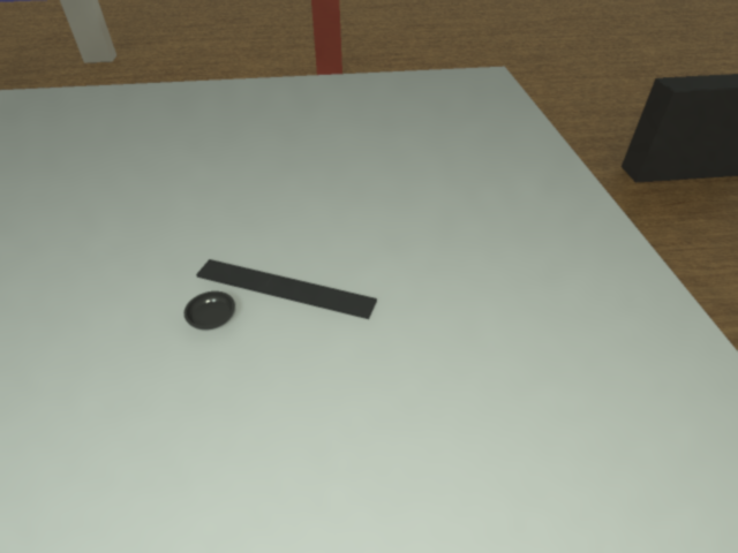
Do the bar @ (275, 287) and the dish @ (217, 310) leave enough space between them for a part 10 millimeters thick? yep
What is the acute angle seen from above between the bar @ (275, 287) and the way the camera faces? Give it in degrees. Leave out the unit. 71
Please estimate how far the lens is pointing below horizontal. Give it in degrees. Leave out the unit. 43
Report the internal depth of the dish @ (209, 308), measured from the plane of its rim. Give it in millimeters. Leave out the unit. 8
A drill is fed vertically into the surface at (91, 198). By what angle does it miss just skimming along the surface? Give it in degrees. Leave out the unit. 90
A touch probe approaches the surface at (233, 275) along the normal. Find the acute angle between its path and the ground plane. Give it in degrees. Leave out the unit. 90
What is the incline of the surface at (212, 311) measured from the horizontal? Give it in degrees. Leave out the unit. 0
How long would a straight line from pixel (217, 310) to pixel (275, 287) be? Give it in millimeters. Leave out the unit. 64
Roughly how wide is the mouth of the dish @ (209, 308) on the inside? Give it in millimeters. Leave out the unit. 45
